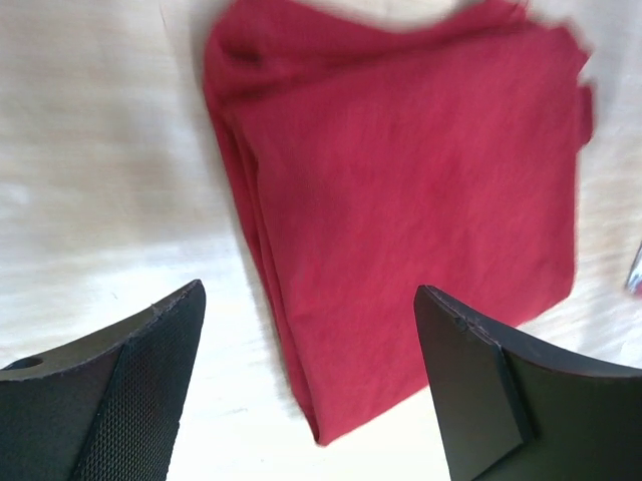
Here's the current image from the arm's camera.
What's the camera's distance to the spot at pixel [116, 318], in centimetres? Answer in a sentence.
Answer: From where the picture was taken, the spot at pixel [116, 318] is about 18.5 centimetres away.
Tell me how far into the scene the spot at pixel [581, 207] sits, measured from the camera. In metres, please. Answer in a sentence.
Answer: From the viewpoint of this photo, the spot at pixel [581, 207] is 0.356 metres away.
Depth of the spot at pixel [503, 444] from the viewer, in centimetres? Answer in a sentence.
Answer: Seen from the camera, the spot at pixel [503, 444] lies at a depth of 8.1 centimetres.
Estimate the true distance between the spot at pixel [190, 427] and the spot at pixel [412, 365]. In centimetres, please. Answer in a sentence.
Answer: In the real scene, the spot at pixel [190, 427] and the spot at pixel [412, 365] are separated by 13.9 centimetres, point to point.
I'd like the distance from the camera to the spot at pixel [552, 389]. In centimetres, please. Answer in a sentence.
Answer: Along the camera's viewing axis, the spot at pixel [552, 389] is 6.5 centimetres out.
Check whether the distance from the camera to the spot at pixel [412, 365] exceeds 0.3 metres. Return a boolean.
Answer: False
